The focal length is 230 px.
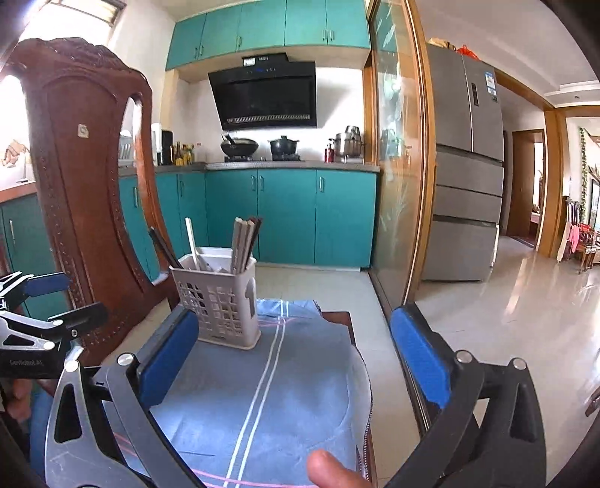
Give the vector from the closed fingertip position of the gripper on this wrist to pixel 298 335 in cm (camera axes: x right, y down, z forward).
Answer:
(0.2, 13.0, 26.9)

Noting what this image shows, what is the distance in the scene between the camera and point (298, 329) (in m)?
0.411

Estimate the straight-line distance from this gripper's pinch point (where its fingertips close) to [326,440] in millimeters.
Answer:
218

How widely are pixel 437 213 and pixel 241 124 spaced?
1.778 m

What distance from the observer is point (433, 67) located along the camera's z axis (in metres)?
1.028

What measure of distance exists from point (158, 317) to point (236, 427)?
1.070 metres

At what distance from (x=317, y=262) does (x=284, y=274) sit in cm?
26.9

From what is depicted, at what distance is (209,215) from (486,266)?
229.0 cm

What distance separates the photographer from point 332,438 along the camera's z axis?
0.205 m

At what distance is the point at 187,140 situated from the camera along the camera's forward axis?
1.978 m

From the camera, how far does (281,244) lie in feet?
5.637

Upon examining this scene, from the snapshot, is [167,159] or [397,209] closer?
[397,209]

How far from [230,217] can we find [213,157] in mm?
777

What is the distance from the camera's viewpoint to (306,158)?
6.452 feet

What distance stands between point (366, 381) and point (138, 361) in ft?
1.129

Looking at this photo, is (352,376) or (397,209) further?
(397,209)

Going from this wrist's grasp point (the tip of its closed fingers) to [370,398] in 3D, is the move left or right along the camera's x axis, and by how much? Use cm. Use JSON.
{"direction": "right", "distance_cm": 10.7}

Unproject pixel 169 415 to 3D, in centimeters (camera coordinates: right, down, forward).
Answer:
(-18.0, 24.2, 21.9)

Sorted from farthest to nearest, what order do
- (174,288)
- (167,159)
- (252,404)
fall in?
(167,159), (174,288), (252,404)

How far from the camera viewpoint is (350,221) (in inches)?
63.56

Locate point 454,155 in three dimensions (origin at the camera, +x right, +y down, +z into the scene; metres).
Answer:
(1.071, -0.598, 1.224)

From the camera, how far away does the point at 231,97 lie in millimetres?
1657

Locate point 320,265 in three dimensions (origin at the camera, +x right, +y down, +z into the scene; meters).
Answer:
(0.176, 0.168, 1.742)

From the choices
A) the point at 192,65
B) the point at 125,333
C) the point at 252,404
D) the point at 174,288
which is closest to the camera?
the point at 252,404

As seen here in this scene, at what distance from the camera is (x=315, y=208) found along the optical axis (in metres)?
1.614

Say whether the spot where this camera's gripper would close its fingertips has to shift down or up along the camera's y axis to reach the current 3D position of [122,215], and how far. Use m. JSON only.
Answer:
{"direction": "up", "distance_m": 0.087}

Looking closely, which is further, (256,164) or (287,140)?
(287,140)
